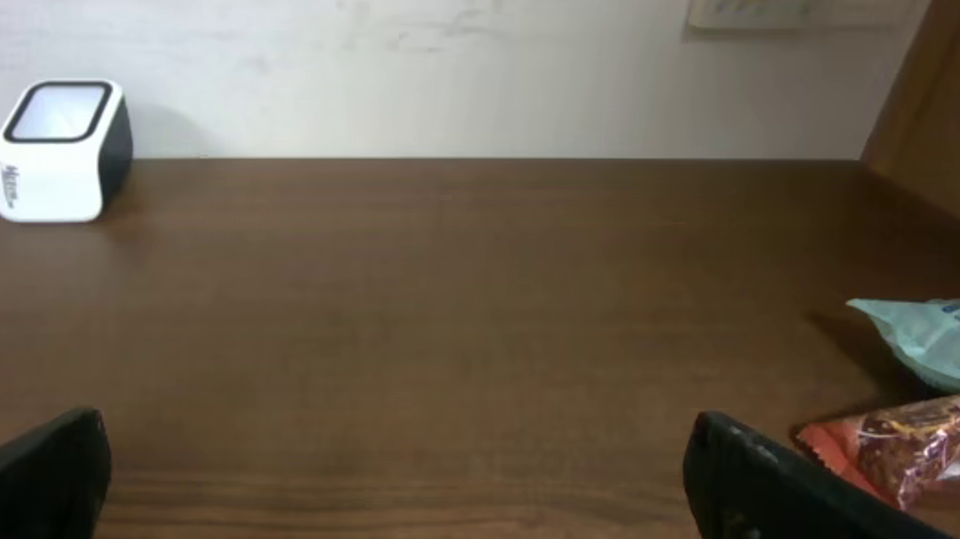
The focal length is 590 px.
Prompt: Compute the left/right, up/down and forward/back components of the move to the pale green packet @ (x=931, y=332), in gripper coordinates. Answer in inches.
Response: right by 11.9 inches, down by 4.8 inches, forward by 8.1 inches

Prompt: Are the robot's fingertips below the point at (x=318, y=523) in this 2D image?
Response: no

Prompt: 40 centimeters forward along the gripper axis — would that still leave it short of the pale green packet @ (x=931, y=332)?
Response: no

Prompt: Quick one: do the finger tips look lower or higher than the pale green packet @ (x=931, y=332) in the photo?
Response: lower

